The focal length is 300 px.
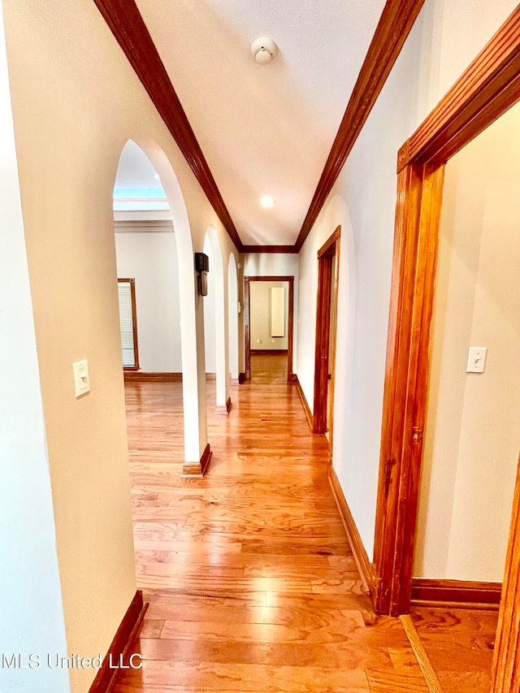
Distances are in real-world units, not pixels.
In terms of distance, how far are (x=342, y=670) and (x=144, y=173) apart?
427cm

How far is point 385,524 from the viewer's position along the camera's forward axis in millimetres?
1340

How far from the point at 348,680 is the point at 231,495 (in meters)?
1.25

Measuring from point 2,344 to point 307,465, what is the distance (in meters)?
2.45

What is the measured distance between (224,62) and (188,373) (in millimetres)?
1878

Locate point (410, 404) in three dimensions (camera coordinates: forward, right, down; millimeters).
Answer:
(1244, 623, 239)

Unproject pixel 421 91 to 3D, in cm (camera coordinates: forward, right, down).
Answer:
(105, 56, -89)

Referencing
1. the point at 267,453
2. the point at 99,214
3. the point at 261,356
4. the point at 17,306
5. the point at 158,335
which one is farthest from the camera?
the point at 261,356

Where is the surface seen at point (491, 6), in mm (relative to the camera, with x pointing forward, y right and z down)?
(795, 613, -897)

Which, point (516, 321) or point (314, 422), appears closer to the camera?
point (516, 321)

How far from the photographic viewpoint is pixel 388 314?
1308 mm

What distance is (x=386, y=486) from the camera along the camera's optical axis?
4.34 ft

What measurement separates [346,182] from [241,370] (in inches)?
158

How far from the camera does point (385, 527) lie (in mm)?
1341

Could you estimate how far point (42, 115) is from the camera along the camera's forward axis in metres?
0.79

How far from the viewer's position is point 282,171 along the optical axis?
2.48 meters

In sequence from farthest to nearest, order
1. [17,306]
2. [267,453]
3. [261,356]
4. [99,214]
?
[261,356] > [267,453] > [99,214] > [17,306]

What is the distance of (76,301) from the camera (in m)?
0.94

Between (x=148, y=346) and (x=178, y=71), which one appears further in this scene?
(x=148, y=346)

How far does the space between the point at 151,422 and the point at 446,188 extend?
3603 mm

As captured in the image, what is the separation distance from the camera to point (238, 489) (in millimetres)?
2348

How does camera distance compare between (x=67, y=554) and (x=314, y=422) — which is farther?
(x=314, y=422)

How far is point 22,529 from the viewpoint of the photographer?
851mm
